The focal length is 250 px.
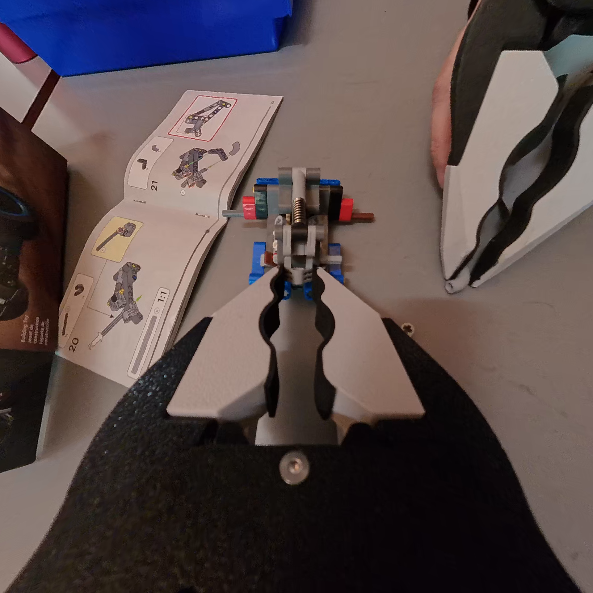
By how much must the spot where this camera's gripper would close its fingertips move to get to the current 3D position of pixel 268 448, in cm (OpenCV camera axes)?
(-0.6, 4.7, -9.9)

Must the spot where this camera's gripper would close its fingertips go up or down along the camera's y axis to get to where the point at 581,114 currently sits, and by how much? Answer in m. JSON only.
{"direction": "up", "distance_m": 0.058}

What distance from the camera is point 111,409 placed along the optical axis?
0.16 meters

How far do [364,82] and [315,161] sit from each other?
9.2 centimetres

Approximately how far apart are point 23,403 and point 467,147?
28.8cm

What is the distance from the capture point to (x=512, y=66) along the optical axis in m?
0.10

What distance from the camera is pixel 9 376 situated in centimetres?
15.2

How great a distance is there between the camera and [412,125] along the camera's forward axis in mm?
196

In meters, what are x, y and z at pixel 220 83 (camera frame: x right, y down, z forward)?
(-0.075, -0.212, 0.247)

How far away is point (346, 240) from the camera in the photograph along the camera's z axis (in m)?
0.18

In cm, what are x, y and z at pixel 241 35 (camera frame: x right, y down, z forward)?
(-5.3, -24.9, 23.7)

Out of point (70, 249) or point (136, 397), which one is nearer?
point (136, 397)

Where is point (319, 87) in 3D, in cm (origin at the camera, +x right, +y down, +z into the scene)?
(2.1, -18.8, 22.5)

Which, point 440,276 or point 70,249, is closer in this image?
point 440,276

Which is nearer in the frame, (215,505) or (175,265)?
(215,505)

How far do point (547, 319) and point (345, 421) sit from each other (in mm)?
148

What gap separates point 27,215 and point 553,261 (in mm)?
361

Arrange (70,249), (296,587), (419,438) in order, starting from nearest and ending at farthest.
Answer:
(296,587) → (419,438) → (70,249)

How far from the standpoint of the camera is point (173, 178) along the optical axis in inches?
7.95

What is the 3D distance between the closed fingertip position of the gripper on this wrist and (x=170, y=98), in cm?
24.7

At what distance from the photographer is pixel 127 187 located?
0.21 m

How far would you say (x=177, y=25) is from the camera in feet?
0.77

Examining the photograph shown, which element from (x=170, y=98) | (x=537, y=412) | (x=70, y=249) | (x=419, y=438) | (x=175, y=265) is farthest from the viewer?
(x=170, y=98)

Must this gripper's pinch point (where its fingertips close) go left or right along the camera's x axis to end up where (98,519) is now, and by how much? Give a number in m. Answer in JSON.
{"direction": "left", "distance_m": 0.036}

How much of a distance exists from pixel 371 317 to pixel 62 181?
298 millimetres

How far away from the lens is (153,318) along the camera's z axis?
173 mm

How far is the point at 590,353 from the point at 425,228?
0.11 metres
